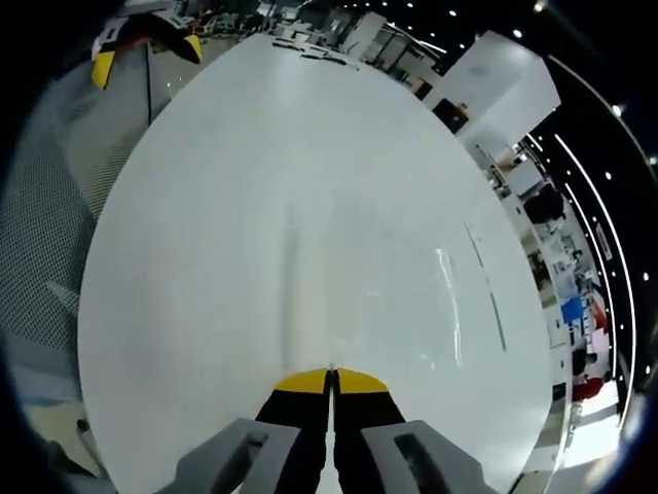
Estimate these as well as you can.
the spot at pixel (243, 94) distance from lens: 28.7 centimetres.
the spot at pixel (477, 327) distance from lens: 27.2 centimetres.
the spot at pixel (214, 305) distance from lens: 14.8 centimetres.
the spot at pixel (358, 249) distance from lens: 23.1 centimetres.
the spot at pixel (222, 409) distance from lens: 11.7 centimetres.
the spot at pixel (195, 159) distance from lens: 19.3 centimetres.
